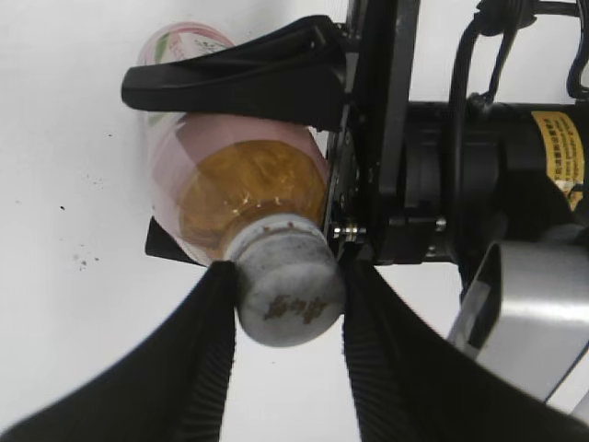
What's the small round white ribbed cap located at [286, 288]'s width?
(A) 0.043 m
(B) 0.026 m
(B) 0.026 m

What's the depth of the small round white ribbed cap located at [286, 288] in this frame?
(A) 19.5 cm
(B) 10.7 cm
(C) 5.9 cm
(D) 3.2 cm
(B) 10.7 cm

